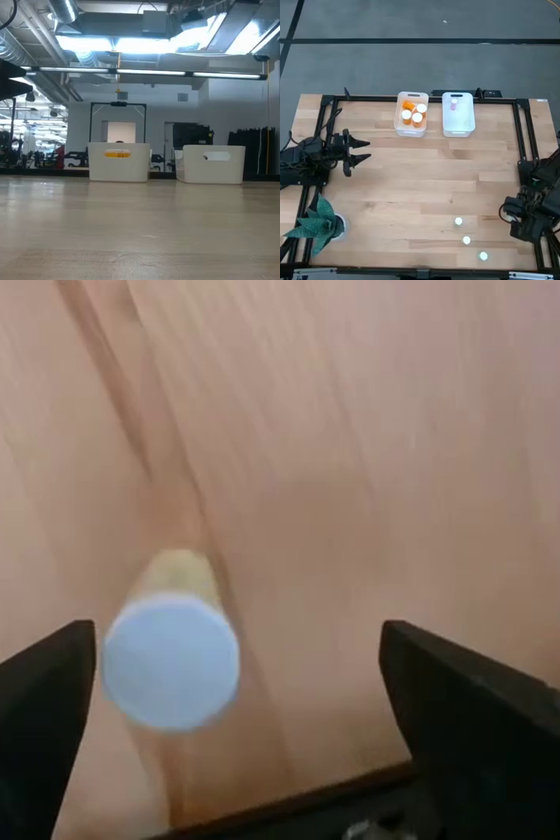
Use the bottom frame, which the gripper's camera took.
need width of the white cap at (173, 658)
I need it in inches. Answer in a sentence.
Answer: The physical width of the white cap at (173, 658) comes out to 1.0in.
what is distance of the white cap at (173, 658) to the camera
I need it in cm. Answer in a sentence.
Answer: Seen from the camera, the white cap at (173, 658) lies at a depth of 9.5cm.
